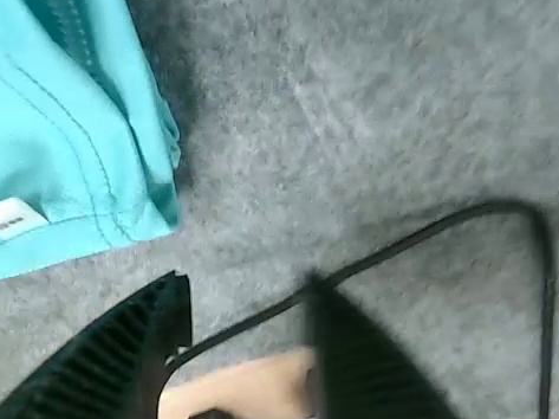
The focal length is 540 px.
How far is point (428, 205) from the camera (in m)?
0.166
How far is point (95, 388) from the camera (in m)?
0.094
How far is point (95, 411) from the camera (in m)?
0.089
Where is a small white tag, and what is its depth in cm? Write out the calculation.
Location: (7, 220)
Endpoints: (1, 200), (14, 236)
Apparent size = √((14 − 1)² + (236 − 200)²) = 38 px
Physical size ≈ 1.2 cm
Depth = focal length × physical size / apparent size = 540 × 1.2 / 38 = 17.1 cm
